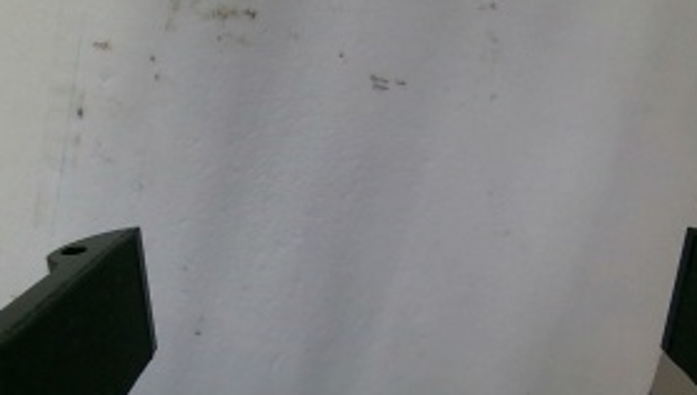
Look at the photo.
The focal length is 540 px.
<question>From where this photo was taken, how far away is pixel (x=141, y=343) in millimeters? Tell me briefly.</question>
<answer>Maybe 95 millimeters.</answer>
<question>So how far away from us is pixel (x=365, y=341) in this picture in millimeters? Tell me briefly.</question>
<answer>256 millimeters, roughly.</answer>
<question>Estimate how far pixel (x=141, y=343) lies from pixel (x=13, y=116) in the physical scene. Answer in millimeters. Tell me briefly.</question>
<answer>Approximately 208 millimeters.</answer>
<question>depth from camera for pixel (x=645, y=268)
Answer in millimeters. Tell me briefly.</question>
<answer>251 millimeters, roughly.</answer>
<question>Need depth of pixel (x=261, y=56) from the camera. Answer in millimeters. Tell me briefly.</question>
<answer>I'd say 251 millimeters.</answer>
